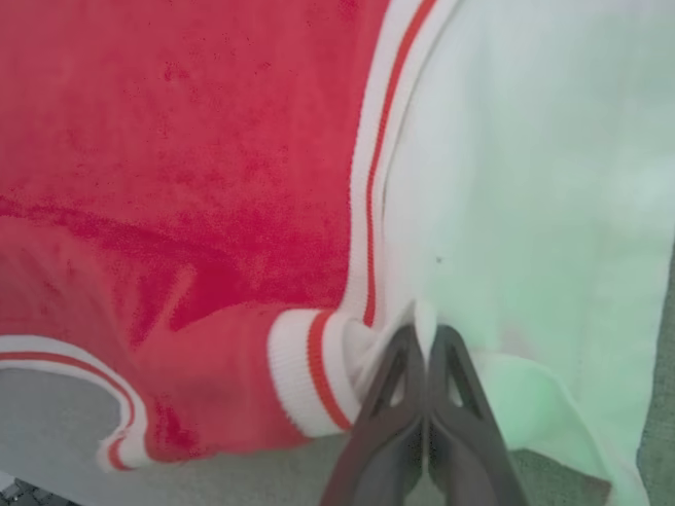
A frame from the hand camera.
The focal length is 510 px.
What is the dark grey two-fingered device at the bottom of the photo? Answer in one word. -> Gripper
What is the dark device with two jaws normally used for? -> Grasping and holding objects
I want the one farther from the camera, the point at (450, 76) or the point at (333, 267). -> point at (333, 267)
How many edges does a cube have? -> Twelve edges
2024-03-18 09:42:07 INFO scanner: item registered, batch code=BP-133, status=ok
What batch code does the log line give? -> BP-133
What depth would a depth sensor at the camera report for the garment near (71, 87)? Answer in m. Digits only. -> 0.174
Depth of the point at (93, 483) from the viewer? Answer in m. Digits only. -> 0.197
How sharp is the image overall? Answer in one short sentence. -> The image is somewhat soft and slightly blurry.
